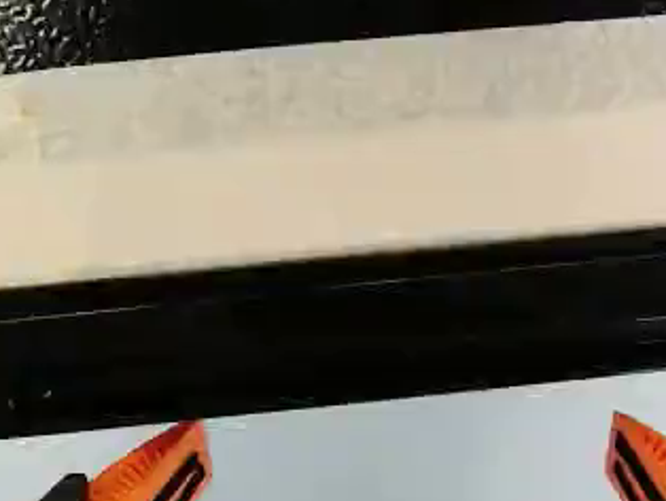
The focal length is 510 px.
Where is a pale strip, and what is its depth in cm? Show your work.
Pixel: (162, 166)
Opposite edges: (434, 36), (453, 243)
Size in the image = sqrt((453 - 434)**2 + (243 - 36)**2) = 208 px
True size ~ 4.9 cm
Depth = focal length * true size / size in the image = 510 * 4.9 / 208 = 12.0 cm
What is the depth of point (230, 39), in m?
0.122
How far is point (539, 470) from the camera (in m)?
0.955
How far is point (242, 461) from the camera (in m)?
0.953
